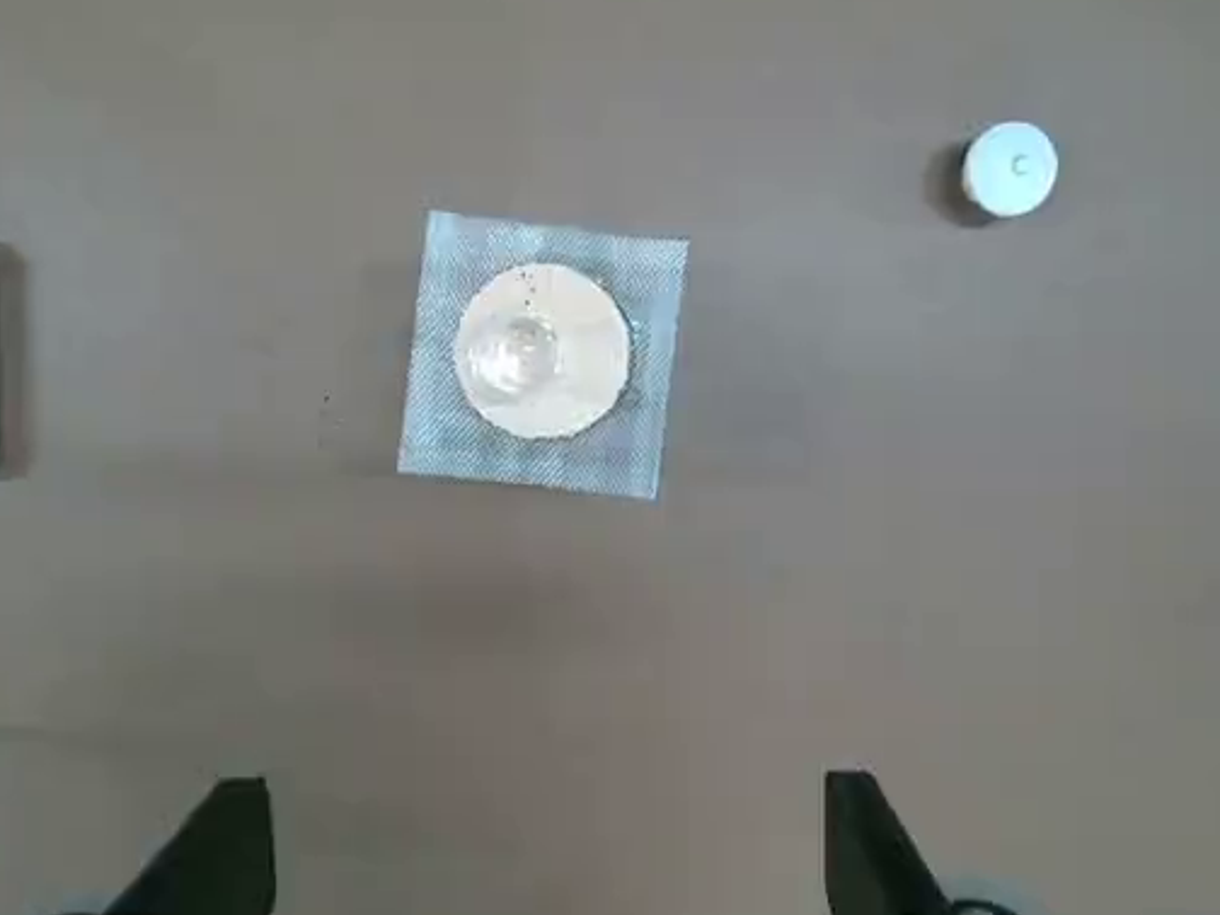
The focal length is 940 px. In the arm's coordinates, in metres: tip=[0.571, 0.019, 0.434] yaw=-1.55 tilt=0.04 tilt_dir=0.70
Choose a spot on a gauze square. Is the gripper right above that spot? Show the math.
Gauze square: at (613, 458)
Going straight down, the gripper lands at: (614, 480)
Error right in the image ~ 0.003 m
Error up in the image ~ 0.026 m
Image right, in the arm's axes = (cos(yaw), sin(yaw)) = (cos(-1.55), sin(-1.55)) = (0.021, -1.000)
Image up, in the arm's axes = (-sin(yaw), cos(yaw)) = (1.000, 0.021)
Move = error right * image right + error up * image up = 0.003 * (0.021, -1.000) + 0.026 * (1.000, 0.021) = (0.026, -0.002) m
Goal = tip + move = (0.571, 0.019) + (0.026, -0.002) = (0.597, 0.017) m
Length of the move = sqrt(0.026**2 + (-0.002)**2) = 0.026 m
Lined up (within 0.02 m)? 0.026 >= 0.02, so no
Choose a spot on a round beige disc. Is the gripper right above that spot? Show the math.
Round beige disc: at (543, 344)
Going straight down, the gripper lands at: (614, 480)
Error right in the image ~ -0.030 m
Error up in the image ~ 0.081 m
Image right, in the arm's axes = (cos(yaw), sin(yaw)) = (cos(-1.55), sin(-1.55)) = (0.021, -1.000)
Image up, in the arm's axes = (-sin(yaw), cos(yaw)) = (1.000, 0.021)
Move = error right * image right + error up * image up = -0.030 * (0.021, -1.000) + 0.081 * (1.000, 0.021) = (0.080, 0.032) m
Goal = tip + move = (0.571, 0.019) + (0.080, 0.032) = (0.651, 0.051) m
Length of the move = sqrt(0.080**2 + 0.032**2) = 0.086 m
Lined up (within 0.02 m)? 0.086 >= 0.02, so no
